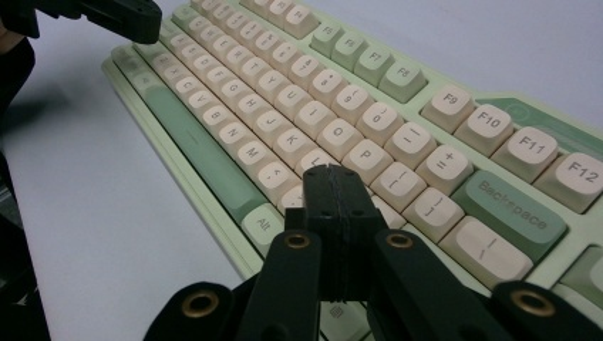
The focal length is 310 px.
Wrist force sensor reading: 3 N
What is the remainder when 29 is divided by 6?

The remainder is 5.

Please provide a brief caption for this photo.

A robotic gripper above a pastel keyboard

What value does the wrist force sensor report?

3 N

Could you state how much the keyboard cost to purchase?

The photo does not show the purchase price of the keyboard, so I cannot tell.

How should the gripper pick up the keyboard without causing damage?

It should grasp the outer case gently by its edge and avoid pressing on or prying at the keycaps.

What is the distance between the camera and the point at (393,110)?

6 inches

